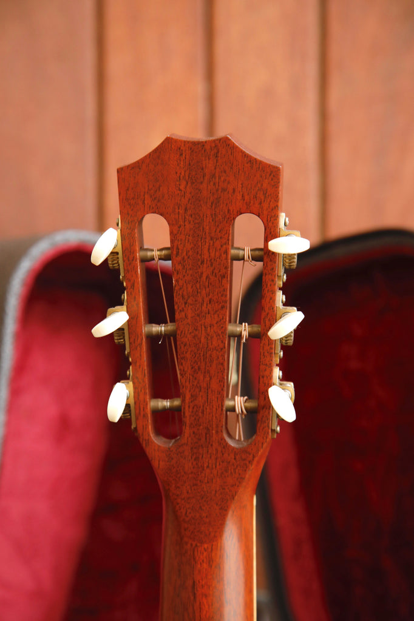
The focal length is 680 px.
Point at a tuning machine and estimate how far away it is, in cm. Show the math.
Location: (287, 248)
Endpoints: (281, 287), (284, 213)
Apparent size = √((284 − 281)² + (287 − 213)²) = 74 px
True size ≈ 2.8 cm
Depth = focal length × true size / apparent size = 680 × 2.8 / 74 = 25.7 cm
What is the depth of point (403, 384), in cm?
38.2
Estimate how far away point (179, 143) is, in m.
0.27
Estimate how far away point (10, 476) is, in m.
0.37
